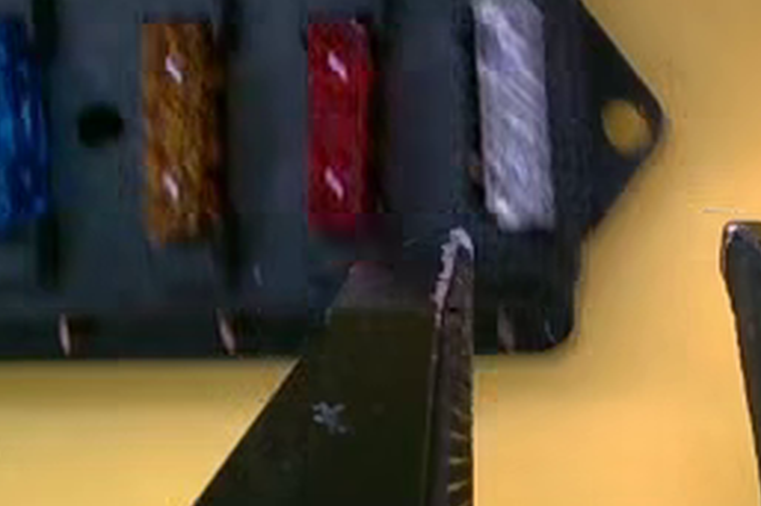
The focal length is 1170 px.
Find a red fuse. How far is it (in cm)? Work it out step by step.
Pixel: (336, 45)
Edges: (340, 22), (340, 232)
Size in pixels = 232 − 22 = 210 px
Actual size ≈ 2.3 cm
Distance from the camera = focal length × actual size / size in pixels = 1170 × 2.3 / 210 = 12.8 cm
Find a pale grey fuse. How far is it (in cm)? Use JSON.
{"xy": [507, 25], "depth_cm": 12.9}
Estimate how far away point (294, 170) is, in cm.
13.1
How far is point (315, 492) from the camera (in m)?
0.06
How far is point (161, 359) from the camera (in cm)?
13.6
